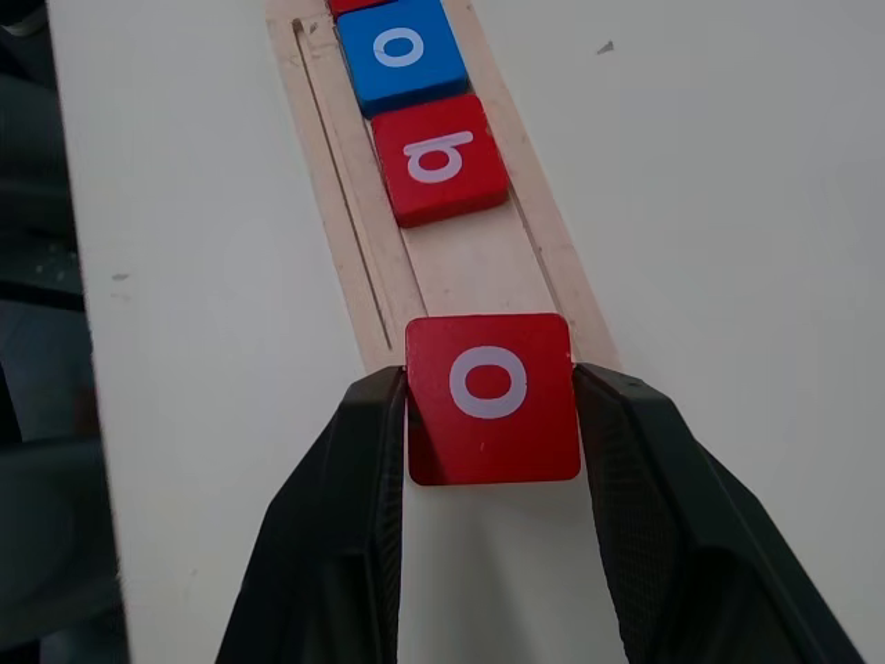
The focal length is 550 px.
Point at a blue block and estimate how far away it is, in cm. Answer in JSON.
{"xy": [401, 47], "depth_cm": 14.2}
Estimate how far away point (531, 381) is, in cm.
9.9
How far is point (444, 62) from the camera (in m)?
0.14
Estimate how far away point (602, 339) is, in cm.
13.8
